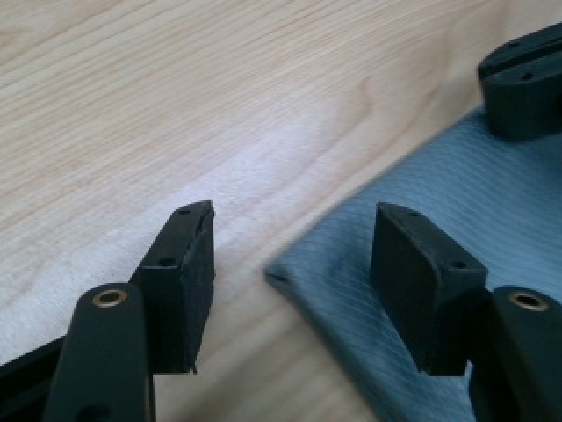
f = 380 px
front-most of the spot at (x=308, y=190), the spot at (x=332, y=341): the spot at (x=332, y=341)
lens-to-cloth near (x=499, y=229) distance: 120 millimeters
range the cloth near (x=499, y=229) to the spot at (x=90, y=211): 125 millimeters
